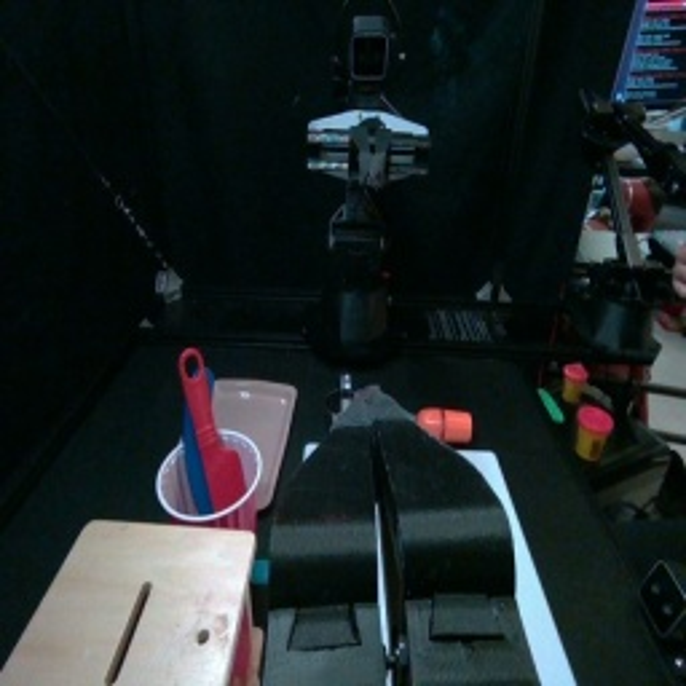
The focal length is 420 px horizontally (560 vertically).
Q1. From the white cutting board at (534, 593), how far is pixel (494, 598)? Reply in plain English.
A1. A straight line from the white cutting board at (534, 593) to pixel (494, 598) would be 0.7 cm long.

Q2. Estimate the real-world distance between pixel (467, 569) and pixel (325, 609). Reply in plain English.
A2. Measured point to point, pixel (467, 569) and pixel (325, 609) are 2.4 cm apart.

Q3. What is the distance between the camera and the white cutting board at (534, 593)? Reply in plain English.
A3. Looking through the camera, the white cutting board at (534, 593) is about 7.1 cm away.

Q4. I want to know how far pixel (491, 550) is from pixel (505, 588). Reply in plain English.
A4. The direct distance between pixel (491, 550) and pixel (505, 588) works out to 0.5 cm.

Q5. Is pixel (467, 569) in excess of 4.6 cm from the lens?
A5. Yep.

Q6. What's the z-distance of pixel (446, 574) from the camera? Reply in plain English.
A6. The depth of pixel (446, 574) is 7.1 cm.

